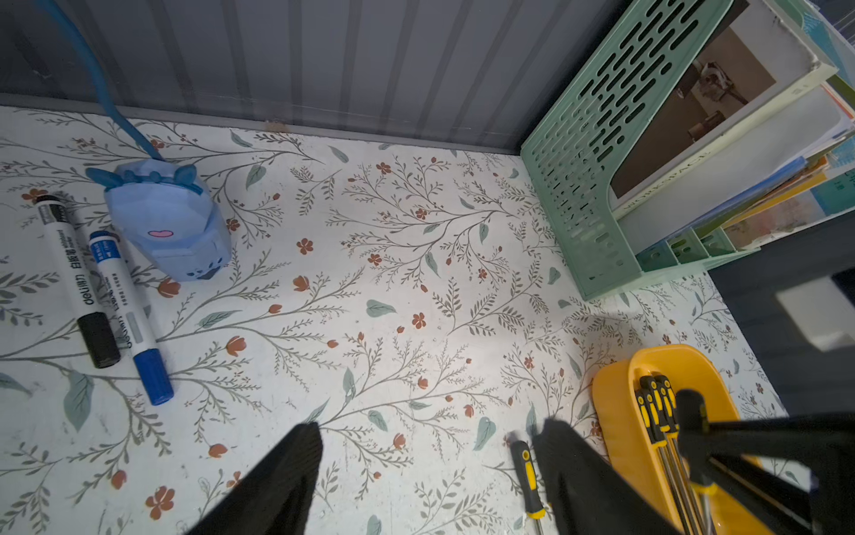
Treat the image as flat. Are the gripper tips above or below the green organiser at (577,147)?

below

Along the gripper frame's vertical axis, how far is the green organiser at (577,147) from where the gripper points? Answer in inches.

up 1.6 in

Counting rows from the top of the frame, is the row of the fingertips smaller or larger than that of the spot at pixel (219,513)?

smaller

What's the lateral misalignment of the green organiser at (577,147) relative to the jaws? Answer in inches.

right 7.9 in

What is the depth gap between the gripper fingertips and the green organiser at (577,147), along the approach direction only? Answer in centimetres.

approximately 36.2 cm

